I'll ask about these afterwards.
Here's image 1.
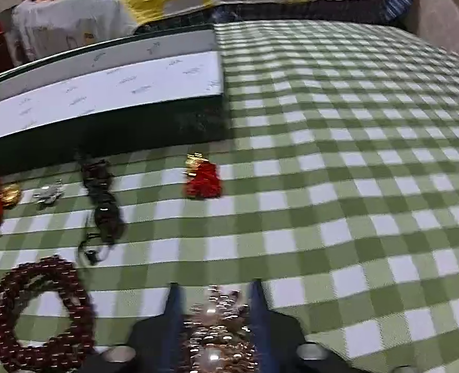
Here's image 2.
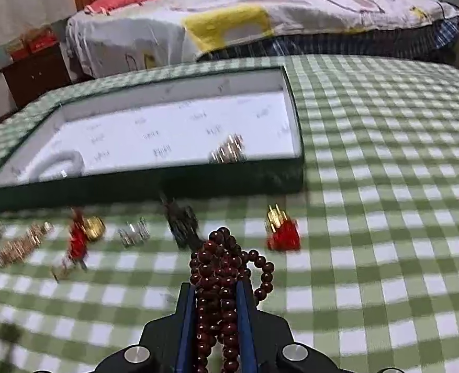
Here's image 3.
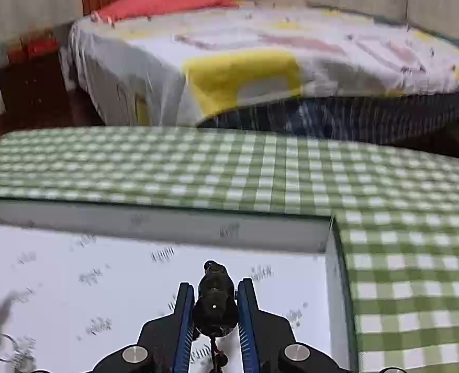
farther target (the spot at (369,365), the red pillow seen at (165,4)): red pillow seen at (165,4)
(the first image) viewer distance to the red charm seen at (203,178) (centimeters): 18.2
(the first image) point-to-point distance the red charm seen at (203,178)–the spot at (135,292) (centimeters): 7.4
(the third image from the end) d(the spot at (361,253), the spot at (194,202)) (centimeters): 9.4
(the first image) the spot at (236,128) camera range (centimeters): 23.6
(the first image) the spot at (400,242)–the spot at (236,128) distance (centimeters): 14.1
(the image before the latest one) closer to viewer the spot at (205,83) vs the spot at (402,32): spot at (205,83)
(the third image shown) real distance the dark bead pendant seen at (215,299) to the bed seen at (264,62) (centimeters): 49.0
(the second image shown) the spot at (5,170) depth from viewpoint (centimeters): 31.7
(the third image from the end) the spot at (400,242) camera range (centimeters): 14.6
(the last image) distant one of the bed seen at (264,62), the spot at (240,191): bed seen at (264,62)
